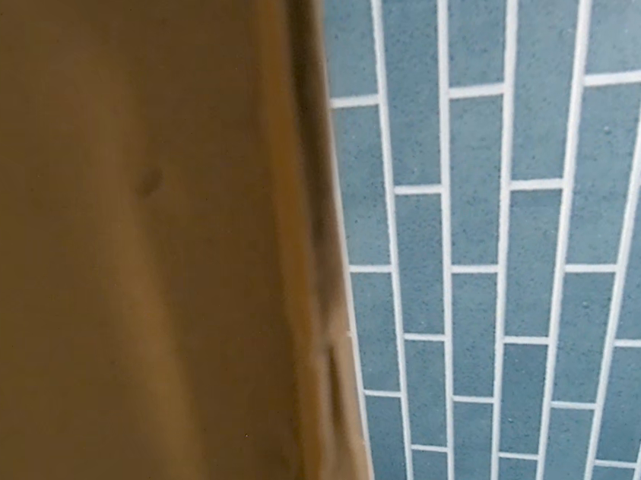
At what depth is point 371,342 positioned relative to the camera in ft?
1.49

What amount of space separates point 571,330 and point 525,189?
119 mm

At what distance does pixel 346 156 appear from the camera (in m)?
0.39

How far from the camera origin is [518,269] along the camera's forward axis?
1.286 feet

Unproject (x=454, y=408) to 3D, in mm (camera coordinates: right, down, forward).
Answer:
(124, 147, 464)

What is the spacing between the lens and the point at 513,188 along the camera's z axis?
1.208ft

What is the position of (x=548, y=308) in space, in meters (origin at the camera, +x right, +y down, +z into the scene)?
(0.180, 0.052, 0.400)

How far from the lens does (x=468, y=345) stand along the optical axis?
432mm

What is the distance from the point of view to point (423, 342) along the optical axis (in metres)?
0.44

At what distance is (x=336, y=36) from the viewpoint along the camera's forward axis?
357 mm

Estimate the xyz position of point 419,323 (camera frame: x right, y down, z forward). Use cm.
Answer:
(8.5, 6.8, 43.4)

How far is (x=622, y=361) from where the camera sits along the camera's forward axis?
1.321 feet

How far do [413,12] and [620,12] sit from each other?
0.398 ft

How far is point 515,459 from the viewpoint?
47.2cm
